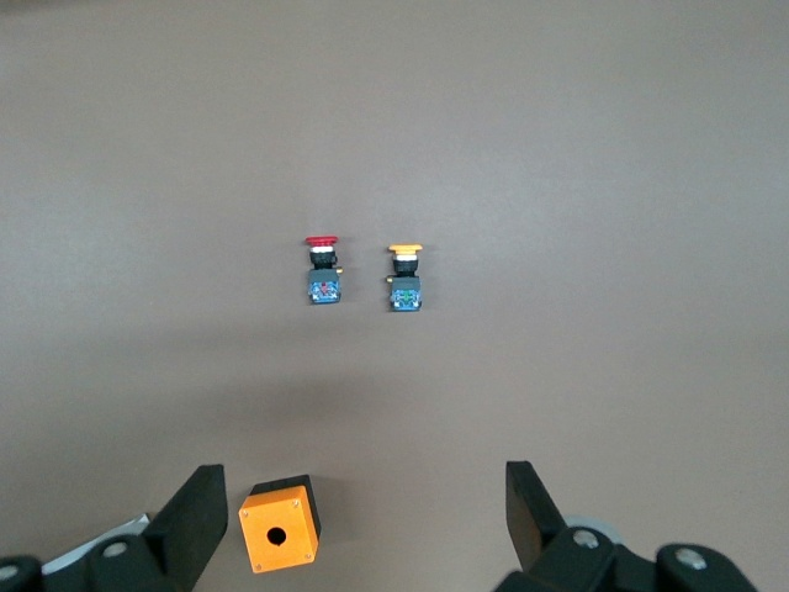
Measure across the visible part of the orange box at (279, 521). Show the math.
Actual size ≈ 9.6 cm
Opposite edges: (272, 482), (288, 567)
Size in the image = √((288 − 272)² + (567 − 482)²) = 86 px
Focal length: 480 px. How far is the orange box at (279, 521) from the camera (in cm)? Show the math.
Depth = focal length × actual size / size in the image = 480 × 9.6 / 86 = 53.6 cm
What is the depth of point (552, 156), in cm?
56.1
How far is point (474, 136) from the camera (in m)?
0.558
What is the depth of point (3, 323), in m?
0.572
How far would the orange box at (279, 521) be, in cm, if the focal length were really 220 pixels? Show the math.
Depth = focal length × actual size / size in the image = 220 × 9.6 / 86 = 24.6 cm
